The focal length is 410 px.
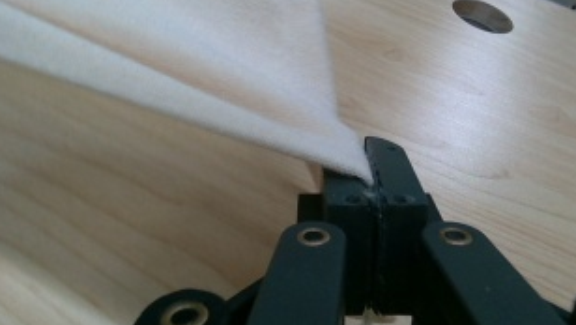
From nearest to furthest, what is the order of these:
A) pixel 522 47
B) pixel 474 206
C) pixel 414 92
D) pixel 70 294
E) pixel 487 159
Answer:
1. pixel 70 294
2. pixel 474 206
3. pixel 487 159
4. pixel 414 92
5. pixel 522 47

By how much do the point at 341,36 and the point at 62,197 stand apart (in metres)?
0.17

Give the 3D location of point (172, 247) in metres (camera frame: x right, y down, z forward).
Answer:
(-0.039, 0.029, 0.144)

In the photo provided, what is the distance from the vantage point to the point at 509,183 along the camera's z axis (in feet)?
0.61

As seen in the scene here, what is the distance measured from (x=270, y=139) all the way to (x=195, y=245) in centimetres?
6.7

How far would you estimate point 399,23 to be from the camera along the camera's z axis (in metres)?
0.27

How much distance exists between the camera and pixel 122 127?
0.17 m

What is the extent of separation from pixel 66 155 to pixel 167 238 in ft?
0.18

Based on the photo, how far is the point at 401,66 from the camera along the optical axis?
0.23 meters

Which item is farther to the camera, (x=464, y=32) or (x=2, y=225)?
(x=464, y=32)

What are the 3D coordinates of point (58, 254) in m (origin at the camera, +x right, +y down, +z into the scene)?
(-0.073, 0.030, 0.138)

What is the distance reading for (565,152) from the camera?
0.680 ft

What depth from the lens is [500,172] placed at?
0.19m

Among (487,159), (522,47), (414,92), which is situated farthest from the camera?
(522,47)

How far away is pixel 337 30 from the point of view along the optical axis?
24.9cm

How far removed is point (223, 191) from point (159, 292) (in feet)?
0.14

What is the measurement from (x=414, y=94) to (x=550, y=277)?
4.41 inches

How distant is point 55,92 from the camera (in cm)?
18.2

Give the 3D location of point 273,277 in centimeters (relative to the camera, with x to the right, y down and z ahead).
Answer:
(-0.2, 1.7, 6.2)

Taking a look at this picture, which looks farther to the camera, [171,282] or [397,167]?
[171,282]

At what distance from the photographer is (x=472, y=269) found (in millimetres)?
61

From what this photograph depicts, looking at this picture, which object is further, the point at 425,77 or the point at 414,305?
the point at 425,77

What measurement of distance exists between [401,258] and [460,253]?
0.02 m
